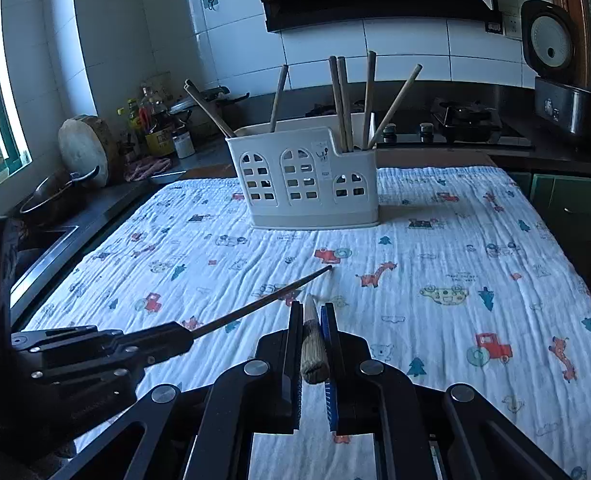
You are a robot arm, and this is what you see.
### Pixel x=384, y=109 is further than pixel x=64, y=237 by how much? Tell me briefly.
By about 39.9 cm.

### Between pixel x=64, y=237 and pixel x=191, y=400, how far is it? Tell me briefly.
Around 84.5 cm, point to point.

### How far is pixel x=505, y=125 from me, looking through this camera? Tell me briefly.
I'd say 73.7 cm.

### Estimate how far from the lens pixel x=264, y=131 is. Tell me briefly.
41.0 cm from the camera.

